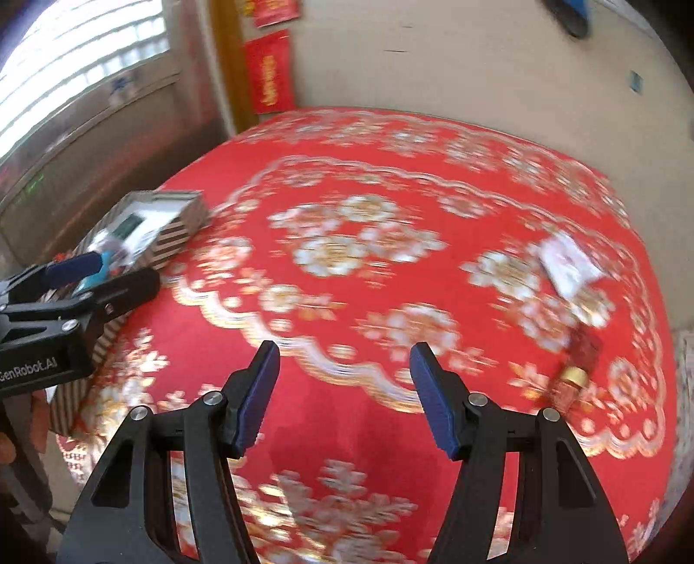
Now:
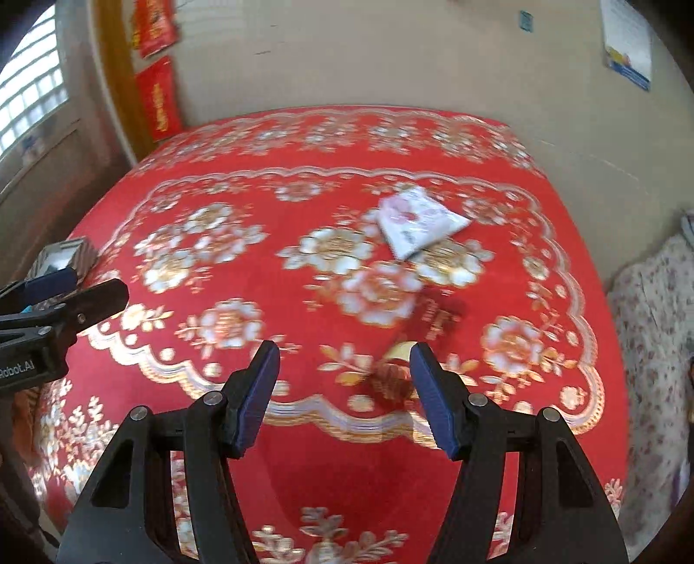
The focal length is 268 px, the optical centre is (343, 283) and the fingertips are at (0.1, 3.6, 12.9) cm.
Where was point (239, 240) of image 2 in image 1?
[414, 241]
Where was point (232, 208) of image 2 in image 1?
[396, 205]
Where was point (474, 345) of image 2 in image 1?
[604, 377]
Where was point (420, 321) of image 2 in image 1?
[579, 353]
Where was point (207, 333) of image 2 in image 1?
[398, 335]
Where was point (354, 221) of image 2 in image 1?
[520, 251]
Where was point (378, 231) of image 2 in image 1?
[539, 265]
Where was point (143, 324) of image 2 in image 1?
[301, 309]
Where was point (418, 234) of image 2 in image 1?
[576, 278]
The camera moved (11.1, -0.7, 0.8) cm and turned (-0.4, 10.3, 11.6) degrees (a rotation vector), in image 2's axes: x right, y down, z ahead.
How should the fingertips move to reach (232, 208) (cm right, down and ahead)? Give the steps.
Match in image 1: (396, 205)
Lens distortion: too large to triangulate
Depth by eye ~ 27.1 cm
Right of the camera ~ -12.4 cm
Down from the camera ~ -8.4 cm
Offset = (right, down, depth) - fingertips = (-12.4, -8.4, 27.1) - (0.1, 3.6, 12.9) = (-12.5, -12.0, 14.2) cm
Between the fingers? no
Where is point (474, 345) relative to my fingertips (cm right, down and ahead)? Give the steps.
Match in image 1: (604, 377)
Lens distortion: too large to triangulate
Depth by eye ~ 15.6 cm
Right of the camera ~ 8.5 cm
Down from the camera ~ 4.0 cm
Offset = (right, down, depth) - fingertips = (8.5, 4.0, 15.6) - (0.1, 3.6, 12.9) = (8.4, 0.4, 2.7) cm
Between the fingers? no
